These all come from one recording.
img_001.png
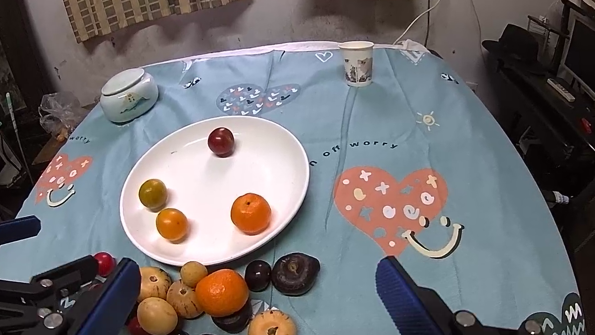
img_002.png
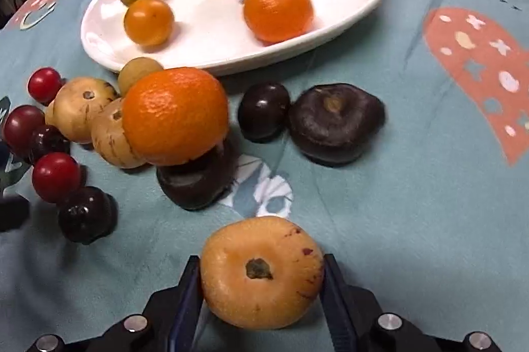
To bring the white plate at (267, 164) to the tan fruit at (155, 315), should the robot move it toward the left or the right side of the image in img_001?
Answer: left
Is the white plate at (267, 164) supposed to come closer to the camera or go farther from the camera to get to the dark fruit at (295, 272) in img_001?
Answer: closer
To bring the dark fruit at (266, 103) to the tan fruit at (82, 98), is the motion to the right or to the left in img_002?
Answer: left
